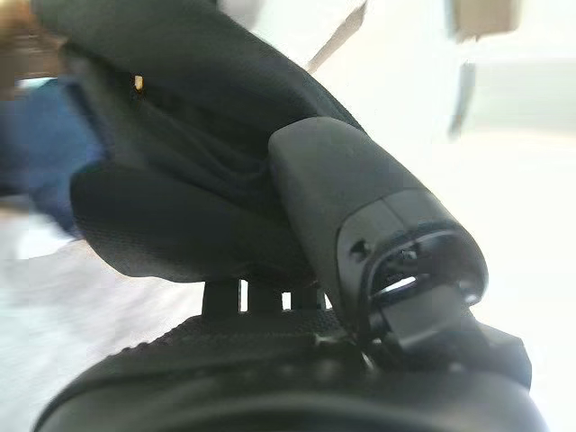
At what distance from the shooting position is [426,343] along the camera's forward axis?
51 mm

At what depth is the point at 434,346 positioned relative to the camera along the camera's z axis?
0.05 meters

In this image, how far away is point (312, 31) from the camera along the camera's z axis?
0.51 metres

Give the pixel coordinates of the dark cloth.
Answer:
[171,171]
